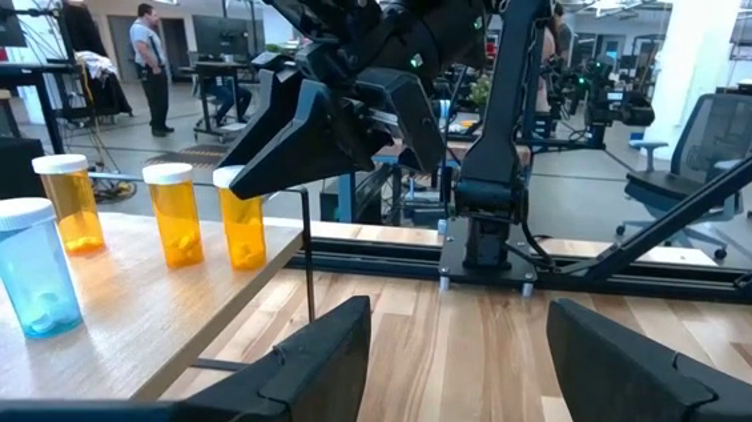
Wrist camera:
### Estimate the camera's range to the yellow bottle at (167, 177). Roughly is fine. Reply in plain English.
The scene depth at the yellow bottle at (167, 177) is 26 cm.

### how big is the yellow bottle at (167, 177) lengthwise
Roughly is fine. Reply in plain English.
Taking its longest dimension, the yellow bottle at (167, 177) measures about 6 cm.

